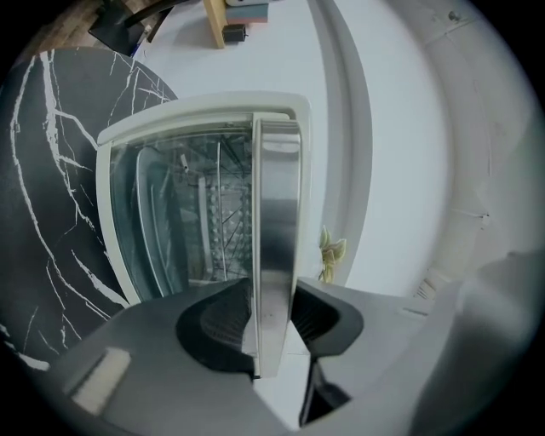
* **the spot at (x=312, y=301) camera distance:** 0.063 m
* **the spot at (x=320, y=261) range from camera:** 0.167 m
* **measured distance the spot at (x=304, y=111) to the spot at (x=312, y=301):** 0.134 m
